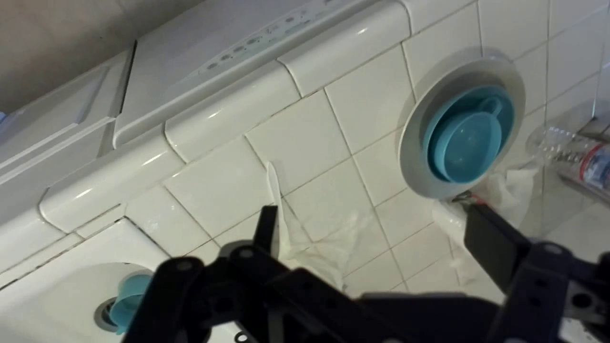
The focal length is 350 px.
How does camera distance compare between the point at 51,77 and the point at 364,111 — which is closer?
the point at 364,111

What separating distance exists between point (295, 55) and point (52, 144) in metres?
0.437

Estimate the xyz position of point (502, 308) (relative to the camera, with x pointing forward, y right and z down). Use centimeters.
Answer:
(8.0, 4.5, 3.1)

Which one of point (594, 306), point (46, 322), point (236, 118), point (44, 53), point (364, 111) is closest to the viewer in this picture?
point (594, 306)

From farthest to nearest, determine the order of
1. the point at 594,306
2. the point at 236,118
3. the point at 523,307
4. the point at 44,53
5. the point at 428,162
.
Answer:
the point at 44,53 → the point at 428,162 → the point at 236,118 → the point at 594,306 → the point at 523,307

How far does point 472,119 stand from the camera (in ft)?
1.606

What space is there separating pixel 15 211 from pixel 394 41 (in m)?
0.477

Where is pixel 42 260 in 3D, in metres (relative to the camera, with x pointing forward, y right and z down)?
(0.403, -0.306, 0.100)

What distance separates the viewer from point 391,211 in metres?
0.573

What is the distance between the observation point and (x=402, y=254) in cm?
64.1

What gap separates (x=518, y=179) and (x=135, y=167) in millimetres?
624

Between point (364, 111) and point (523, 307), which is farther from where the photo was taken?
point (364, 111)

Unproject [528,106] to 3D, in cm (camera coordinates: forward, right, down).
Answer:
(56.5, 35.7, -10.9)

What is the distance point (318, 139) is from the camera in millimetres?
453

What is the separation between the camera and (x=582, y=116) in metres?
0.623

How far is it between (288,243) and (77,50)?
95.6cm

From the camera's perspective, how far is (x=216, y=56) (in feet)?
1.700

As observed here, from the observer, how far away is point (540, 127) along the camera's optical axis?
1.979ft

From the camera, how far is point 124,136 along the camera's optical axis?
418 millimetres

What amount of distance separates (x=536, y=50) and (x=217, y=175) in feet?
1.588

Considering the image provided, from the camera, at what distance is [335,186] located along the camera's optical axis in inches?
19.81

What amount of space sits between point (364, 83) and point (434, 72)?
0.339ft

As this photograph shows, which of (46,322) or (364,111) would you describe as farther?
(46,322)
